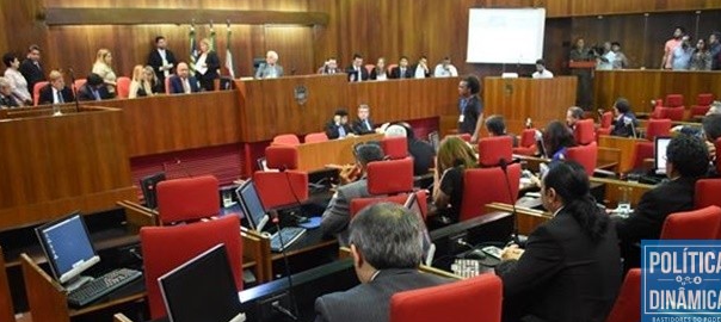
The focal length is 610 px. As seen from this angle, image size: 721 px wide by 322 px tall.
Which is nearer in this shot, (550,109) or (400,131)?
(400,131)

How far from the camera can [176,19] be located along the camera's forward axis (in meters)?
9.81

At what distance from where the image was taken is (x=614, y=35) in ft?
42.2

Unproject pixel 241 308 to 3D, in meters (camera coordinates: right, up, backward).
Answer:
(-0.45, -0.56, -2.31)

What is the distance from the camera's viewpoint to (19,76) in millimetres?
7457

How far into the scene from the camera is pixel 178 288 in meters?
2.04

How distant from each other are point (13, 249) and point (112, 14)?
6.25 metres

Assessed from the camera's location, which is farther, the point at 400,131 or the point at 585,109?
the point at 585,109

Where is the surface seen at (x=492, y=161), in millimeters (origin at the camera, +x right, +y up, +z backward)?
(1002, -4, -4633)

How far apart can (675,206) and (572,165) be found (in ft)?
3.45

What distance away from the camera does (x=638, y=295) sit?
226 centimetres

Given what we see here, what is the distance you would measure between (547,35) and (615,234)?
436 inches

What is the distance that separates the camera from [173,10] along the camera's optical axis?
9.77 metres

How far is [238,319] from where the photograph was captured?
2244 mm

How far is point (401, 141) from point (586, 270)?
333cm

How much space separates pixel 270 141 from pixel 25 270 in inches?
207

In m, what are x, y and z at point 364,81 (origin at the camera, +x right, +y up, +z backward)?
(0.07, 1.26, -9.70)

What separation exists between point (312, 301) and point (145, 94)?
573 cm

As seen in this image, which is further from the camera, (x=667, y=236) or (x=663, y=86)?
(x=663, y=86)

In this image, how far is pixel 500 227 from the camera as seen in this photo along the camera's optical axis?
11.9 ft

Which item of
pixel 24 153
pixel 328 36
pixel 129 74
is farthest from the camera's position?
pixel 328 36

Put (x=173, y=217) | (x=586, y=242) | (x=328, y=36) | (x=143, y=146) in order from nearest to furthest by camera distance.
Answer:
(x=586, y=242), (x=173, y=217), (x=143, y=146), (x=328, y=36)

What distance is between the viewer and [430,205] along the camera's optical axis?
4492mm
